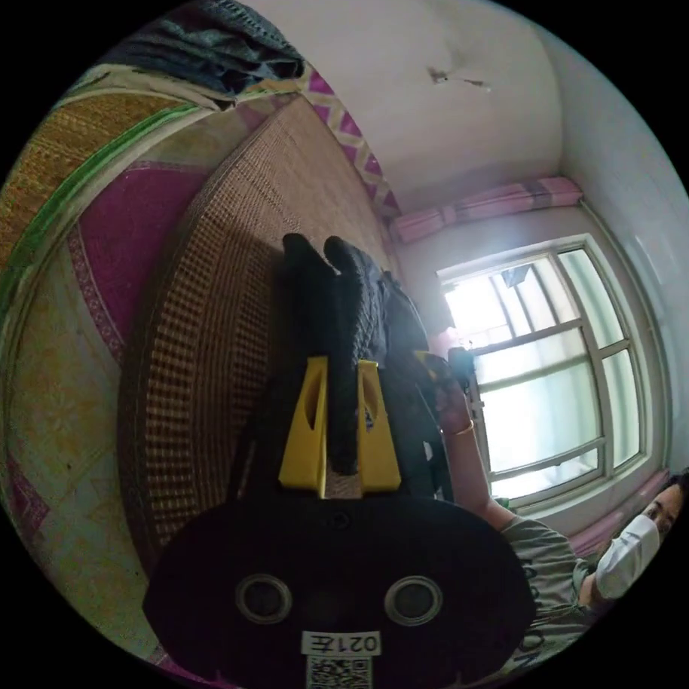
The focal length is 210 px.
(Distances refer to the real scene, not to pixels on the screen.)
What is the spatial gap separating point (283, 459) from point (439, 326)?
5.838ft

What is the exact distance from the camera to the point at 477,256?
1487mm

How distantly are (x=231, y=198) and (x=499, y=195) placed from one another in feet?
6.962

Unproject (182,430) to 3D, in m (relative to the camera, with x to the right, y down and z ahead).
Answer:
(-0.090, 0.046, 0.092)

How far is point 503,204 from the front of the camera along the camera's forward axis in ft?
4.238

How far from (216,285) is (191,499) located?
142mm

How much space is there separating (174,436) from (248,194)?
0.240m

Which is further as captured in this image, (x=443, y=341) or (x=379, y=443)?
(x=443, y=341)

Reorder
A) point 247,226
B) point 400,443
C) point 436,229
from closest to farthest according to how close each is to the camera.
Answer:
point 400,443, point 247,226, point 436,229

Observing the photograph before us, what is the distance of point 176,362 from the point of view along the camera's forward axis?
101mm

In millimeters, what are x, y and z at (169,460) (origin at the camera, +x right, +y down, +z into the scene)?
(-92, 59, 79)

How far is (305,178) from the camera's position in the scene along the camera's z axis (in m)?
0.368

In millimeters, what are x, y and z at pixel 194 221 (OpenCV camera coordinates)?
(-114, -96, 126)

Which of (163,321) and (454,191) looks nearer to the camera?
(163,321)

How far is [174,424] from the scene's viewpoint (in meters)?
0.089

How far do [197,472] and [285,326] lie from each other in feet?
0.481

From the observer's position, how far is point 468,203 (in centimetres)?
140.7

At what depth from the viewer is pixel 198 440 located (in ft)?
0.326

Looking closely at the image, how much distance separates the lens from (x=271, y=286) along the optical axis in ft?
0.651

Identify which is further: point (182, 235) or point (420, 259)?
point (420, 259)

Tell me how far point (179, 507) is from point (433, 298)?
1.857m

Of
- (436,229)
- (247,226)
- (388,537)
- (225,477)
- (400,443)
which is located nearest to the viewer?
(388,537)

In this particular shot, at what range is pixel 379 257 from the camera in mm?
915
